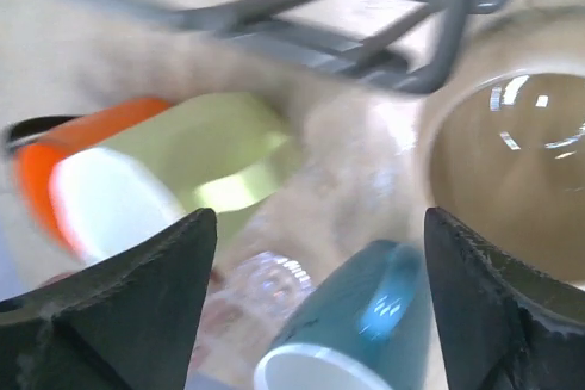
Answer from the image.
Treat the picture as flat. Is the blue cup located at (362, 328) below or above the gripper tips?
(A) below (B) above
(A)
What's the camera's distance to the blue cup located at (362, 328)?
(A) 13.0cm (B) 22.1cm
(B)
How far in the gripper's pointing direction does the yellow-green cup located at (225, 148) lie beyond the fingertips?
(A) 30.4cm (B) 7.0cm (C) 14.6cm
(B)
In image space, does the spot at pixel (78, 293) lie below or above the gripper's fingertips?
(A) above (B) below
(B)
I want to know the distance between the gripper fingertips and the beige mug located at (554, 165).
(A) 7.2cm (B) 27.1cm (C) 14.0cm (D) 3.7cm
(C)
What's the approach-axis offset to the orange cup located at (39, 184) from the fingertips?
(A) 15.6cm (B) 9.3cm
(B)
